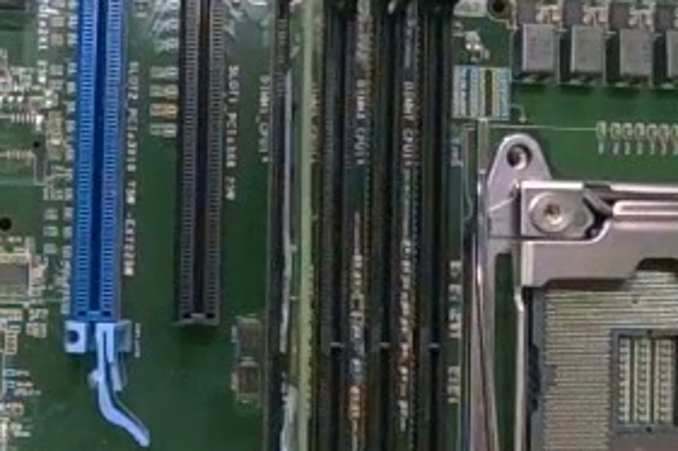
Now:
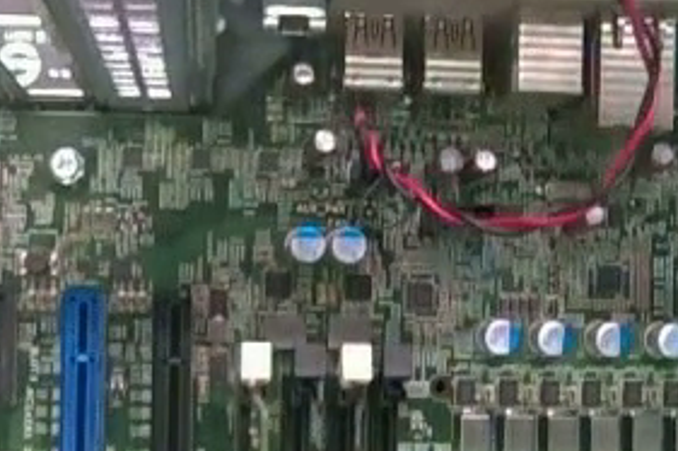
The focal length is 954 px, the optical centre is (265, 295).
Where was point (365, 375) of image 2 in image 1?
out of view
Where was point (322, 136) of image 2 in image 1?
out of view
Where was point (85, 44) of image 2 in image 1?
out of view
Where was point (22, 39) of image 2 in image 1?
out of view
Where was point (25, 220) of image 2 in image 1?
out of view
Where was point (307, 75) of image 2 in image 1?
out of view
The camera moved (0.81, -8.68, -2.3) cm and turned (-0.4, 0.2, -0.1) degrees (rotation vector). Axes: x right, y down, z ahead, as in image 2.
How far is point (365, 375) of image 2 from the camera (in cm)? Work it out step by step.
Match in image 1: out of view, so can't triangulate
Estimated depth ≈ 20.8 cm
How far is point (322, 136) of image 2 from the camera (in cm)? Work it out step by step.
Match in image 1: out of view, so can't triangulate
Estimated depth ≈ 21.5 cm
